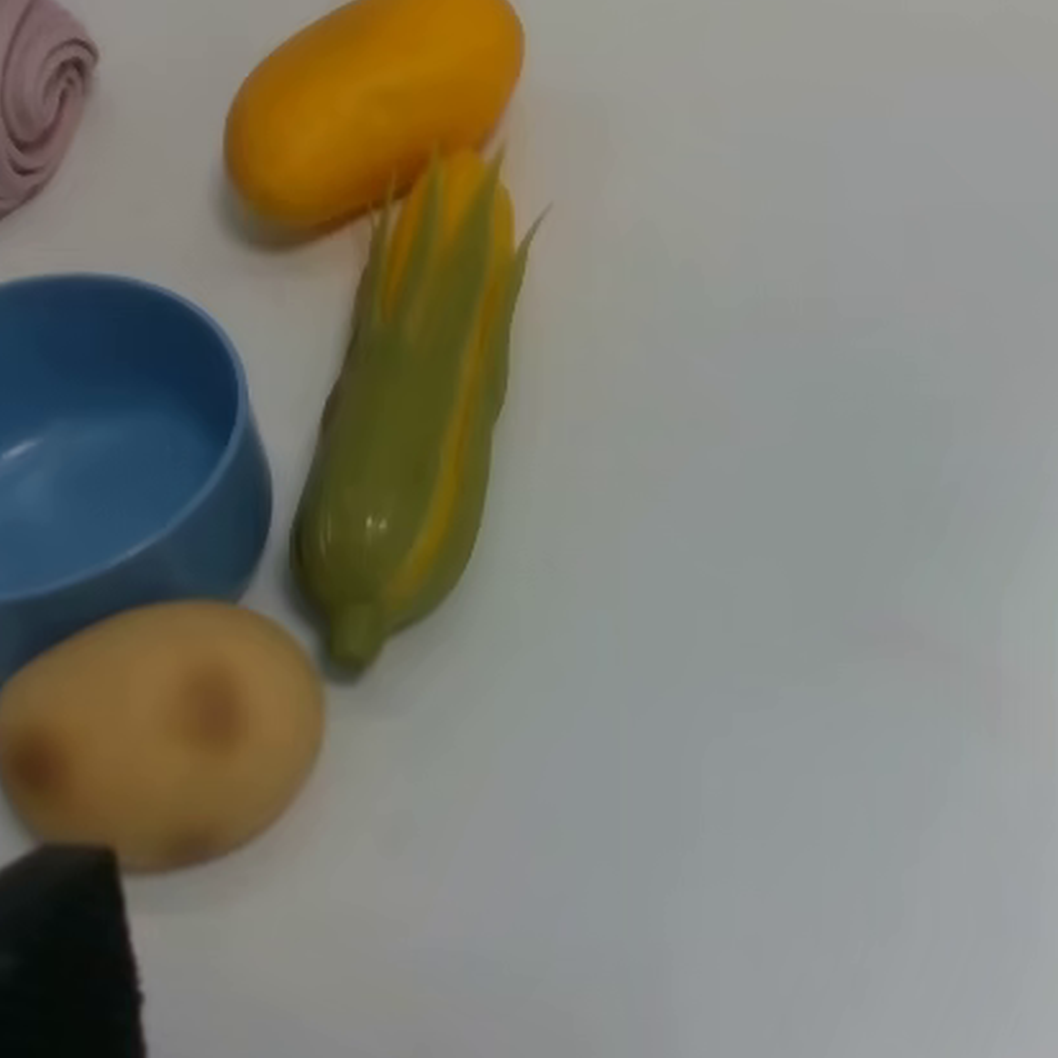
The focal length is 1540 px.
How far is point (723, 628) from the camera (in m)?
0.448
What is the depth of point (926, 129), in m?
0.591
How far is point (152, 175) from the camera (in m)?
0.567
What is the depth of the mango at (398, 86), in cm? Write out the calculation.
Real span ≈ 11.5 cm
Edge pixels: (232, 179), (519, 19)
Span in pixels = √((519 - 232)² + (179 - 19)²) = 329 px
Distance = focal length × real span / span in pixels = 1540 × 11.5 / 329 = 53.8 cm
